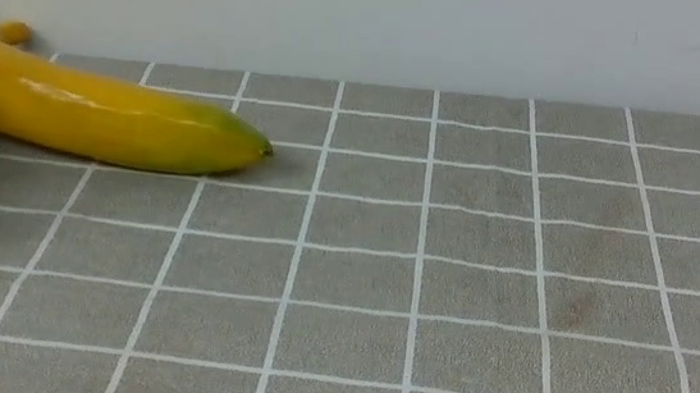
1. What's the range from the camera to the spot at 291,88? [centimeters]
I'd estimate 53.6 centimeters.
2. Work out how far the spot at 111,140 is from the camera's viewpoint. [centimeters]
Maybe 45.1 centimeters.
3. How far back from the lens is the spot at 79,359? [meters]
About 0.361 meters from the camera.
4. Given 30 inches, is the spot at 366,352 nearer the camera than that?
Yep
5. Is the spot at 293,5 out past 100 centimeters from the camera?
Nope
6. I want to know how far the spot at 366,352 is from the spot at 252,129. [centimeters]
My estimate is 12.6 centimeters.
